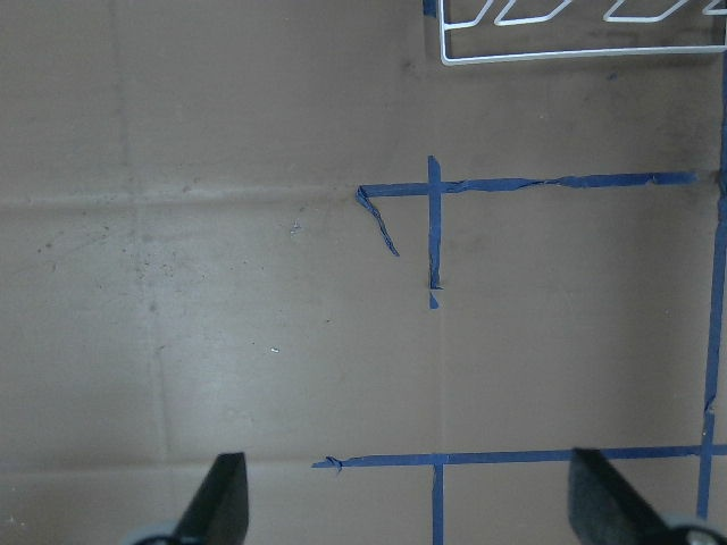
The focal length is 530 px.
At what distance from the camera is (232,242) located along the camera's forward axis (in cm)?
45.1

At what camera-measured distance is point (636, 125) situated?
0.430 metres

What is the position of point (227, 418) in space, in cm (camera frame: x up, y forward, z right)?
(-13.1, 47.5, -12.4)

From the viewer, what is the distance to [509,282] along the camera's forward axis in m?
0.452

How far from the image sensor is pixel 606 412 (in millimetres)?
468

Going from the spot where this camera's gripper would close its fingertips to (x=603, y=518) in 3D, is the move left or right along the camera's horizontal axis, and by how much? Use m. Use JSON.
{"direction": "right", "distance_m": 0.044}

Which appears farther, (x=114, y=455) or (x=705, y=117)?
(x=114, y=455)

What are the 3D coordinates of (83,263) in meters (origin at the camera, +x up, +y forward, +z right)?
(0.007, 0.455, -0.243)

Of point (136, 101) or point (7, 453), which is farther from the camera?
point (7, 453)

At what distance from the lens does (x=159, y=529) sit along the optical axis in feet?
1.622

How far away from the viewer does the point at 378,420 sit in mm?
473

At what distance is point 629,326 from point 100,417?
476 mm

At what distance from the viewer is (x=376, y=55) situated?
1.395 ft

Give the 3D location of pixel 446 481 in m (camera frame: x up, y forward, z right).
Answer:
(-0.191, 0.481, 0.074)

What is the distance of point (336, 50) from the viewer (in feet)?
1.395

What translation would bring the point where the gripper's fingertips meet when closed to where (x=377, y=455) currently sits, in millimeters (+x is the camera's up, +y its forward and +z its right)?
(-108, 318, -1)

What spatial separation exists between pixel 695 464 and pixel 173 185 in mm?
522

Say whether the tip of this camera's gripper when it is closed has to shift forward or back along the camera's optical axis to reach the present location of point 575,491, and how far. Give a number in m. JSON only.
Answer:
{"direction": "back", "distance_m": 0.020}

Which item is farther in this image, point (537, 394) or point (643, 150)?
point (537, 394)

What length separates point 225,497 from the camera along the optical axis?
125mm

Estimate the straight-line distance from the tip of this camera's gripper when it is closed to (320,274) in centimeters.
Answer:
30.3

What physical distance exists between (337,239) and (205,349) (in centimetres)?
15.3

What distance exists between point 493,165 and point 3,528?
0.562 meters

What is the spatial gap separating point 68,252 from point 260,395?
0.206 m

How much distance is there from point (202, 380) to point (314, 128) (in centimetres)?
24.1
